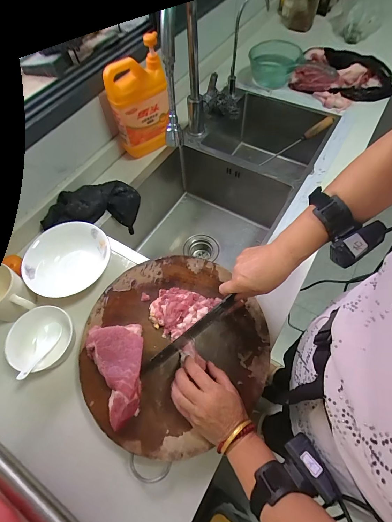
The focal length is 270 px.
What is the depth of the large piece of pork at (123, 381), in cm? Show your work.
Edge pixels: (114, 325), (114, 431)
True size across the line of sight ≈ 17.4 cm
Size in the image = 431 − 325 = 106 px
Distance from the camera = focal length × true size ÷ size in the image = 270 × 17.4 ÷ 106 = 44.3 cm
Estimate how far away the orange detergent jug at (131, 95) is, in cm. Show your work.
Edge pixels: (143, 35), (164, 145)
True size across the line of sight ≈ 28.6 cm
Size in the image = √((164 − 143)² + (145 − 35)²) = 112 px
Distance from the camera = focal length × true size ÷ size in the image = 270 × 28.6 ÷ 112 = 68.9 cm
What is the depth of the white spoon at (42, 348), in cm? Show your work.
Edge pixels: (55, 322), (21, 380)
True size across the line of sight ≈ 12.1 cm
Size in the image = √((55 − 21)² + (380 − 322)²) = 67 px
Distance from the camera = focal length × true size ÷ size in the image = 270 × 12.1 ÷ 67 = 48.8 cm
